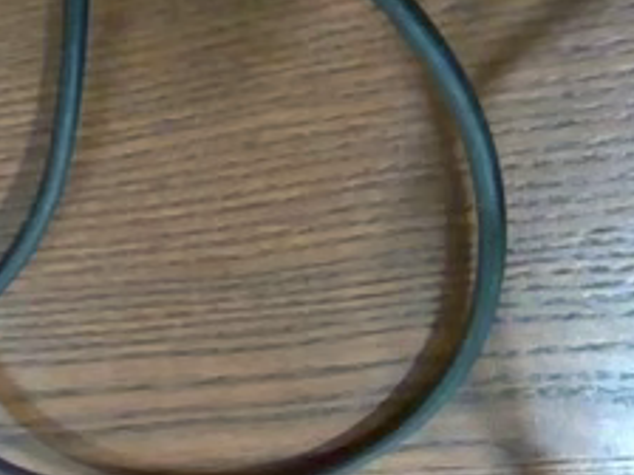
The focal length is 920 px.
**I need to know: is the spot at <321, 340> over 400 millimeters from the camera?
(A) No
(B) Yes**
(A) No

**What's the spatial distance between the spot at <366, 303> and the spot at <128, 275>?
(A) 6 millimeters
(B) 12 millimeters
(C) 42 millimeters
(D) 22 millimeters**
(C) 42 millimeters

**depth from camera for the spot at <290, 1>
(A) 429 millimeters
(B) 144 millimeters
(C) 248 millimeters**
(B) 144 millimeters

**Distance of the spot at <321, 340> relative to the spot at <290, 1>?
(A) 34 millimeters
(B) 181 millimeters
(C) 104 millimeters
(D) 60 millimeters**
(D) 60 millimeters

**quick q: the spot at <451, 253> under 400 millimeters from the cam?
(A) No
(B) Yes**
(B) Yes

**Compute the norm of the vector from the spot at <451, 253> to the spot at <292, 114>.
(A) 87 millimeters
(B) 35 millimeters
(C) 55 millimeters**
(B) 35 millimeters

